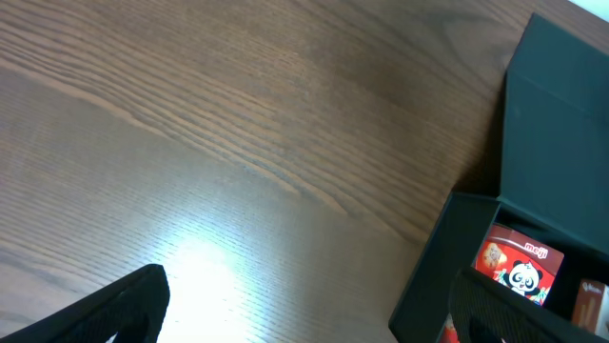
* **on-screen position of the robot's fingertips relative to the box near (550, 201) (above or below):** Below.
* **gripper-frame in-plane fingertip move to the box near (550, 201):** 0.25m right and 0.09m down.
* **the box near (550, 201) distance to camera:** 0.31m.
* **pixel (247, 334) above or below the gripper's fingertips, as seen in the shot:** Below.
